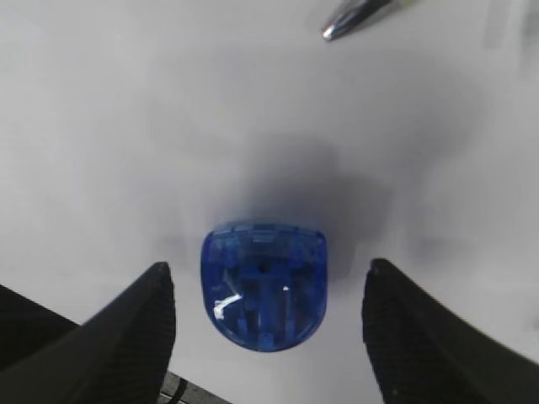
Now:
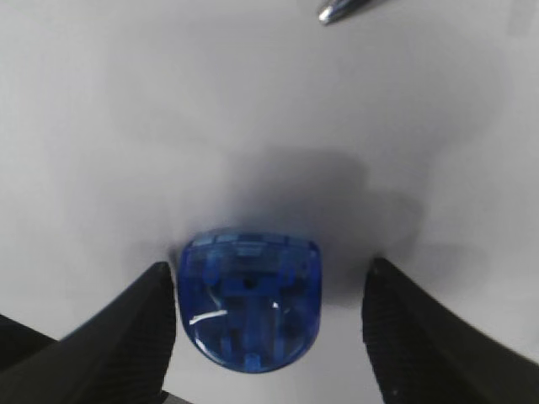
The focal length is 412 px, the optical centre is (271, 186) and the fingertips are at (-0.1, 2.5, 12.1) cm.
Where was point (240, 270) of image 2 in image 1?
[255, 255]
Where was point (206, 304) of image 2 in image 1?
[225, 287]
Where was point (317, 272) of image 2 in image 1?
[324, 257]
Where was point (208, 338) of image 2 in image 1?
[226, 319]
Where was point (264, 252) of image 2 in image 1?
[276, 240]
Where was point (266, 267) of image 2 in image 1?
[278, 253]
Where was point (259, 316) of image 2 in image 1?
[272, 298]
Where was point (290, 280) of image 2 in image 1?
[300, 265]
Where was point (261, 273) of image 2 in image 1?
[274, 258]
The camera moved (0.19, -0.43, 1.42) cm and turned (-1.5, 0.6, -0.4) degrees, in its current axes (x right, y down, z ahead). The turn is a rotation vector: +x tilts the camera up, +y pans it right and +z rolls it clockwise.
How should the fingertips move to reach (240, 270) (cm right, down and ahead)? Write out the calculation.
Same point in image 1: (255, 255)
Lens distortion: small
Without the rotation = (255, 255) rotated by (1.5, -0.6, 0.4) degrees = (250, 244)
Parallax in y = 244 - 270 = -26 px
Pixels from centre = 244 - 186 = 58 px
Depth = (focal length × move down - pixels from centre × move ahead) / parallax = (412 × (-0.43) - 58 × 1.42) / (-26) = (-177.16 - 82.36) / (-26) = -259.52 / (-26) = 10.0 cm
Right of the camera = (x - centre x) × depth / focal length = (240 - 271) × 10.0 / 412 = -0.8 cm
Down from the camera = (y - centre y) × depth / focal length = (270 - 186) × 10.0 / 412 = 2.0 cm
From the fingertips = (right, down, depth) - fingertips = (-0.8, 2.0, 10.0) - (-0.1, 2.5, 12.1) = (-0.7, -0.5, -2.1) cm
Would the fingertips close on that exact spot? maybe
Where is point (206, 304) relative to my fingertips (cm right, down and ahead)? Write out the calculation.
Same point in image 1: (225, 287)
Lens distortion: small
Without the rotation = (225, 287) rotated by (1.5, -0.6, 0.4) degrees = (220, 275)
Parallax in y = 275 - 304 = -29 px
Pixels from centre = 275 - 186 = 89 px
Depth = (focal length × move down - pixels from centre × move ahead) / parallax = (412 × (-0.43) - 89 × 1.42) / (-29) = (-177.16 - 126.38) / (-29) = -303.54 / (-29) = 10.5 cm
Right of the camera = (x - centre x) × depth / focal length = (206 - 271) × 10.5 / 412 = -1.7 cm
Down from the camera = (y - centre y) × depth / focal length = (304 - 186) × 10.5 / 412 = 3.0 cm
From the fingertips = (right, down, depth) - fingertips = (-1.7, 3.0, 10.5) - (-0.1, 2.5, 12.1) = (-1.6, 0.5, -1.6) cm
Would the fingertips close on that exact spot? yes
